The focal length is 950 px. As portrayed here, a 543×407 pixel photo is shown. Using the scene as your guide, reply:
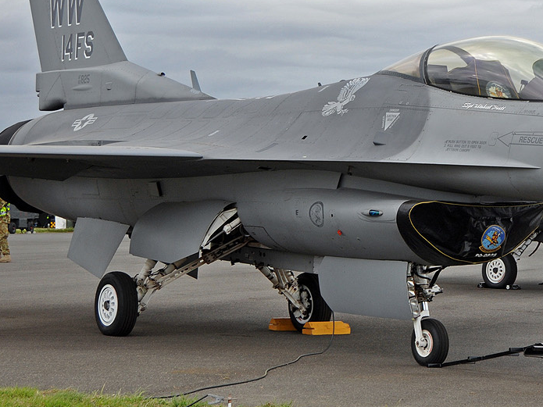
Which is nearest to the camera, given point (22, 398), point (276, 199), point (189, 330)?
point (22, 398)

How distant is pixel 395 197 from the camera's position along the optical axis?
339 inches

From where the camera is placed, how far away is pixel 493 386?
7.50 metres

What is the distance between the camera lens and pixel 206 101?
468 inches

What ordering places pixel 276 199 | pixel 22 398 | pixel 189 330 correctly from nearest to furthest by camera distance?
pixel 22 398 < pixel 276 199 < pixel 189 330

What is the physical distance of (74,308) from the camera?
530 inches

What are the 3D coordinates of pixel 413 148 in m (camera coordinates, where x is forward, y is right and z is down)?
(8.57, 1.30, -0.50)

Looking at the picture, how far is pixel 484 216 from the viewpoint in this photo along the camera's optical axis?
853 centimetres

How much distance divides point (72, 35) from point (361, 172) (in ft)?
21.6

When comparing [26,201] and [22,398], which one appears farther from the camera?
[26,201]

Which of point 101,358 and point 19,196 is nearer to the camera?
point 101,358

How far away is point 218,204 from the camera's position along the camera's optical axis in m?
10.1

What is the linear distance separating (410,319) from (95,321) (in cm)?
498

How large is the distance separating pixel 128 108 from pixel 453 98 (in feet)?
17.7

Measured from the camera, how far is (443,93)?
346 inches

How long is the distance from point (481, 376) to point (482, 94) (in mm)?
2528

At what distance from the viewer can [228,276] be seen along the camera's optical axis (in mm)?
19302

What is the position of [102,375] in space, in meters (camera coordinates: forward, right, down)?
(8.00, -1.38, 1.41)

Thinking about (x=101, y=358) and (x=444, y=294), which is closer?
(x=101, y=358)

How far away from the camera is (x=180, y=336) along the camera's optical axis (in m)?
10.7

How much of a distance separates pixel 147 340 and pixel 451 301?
594 cm

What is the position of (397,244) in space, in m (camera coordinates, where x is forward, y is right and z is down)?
(8.40, 1.12, 0.37)

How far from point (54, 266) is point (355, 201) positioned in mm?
13974
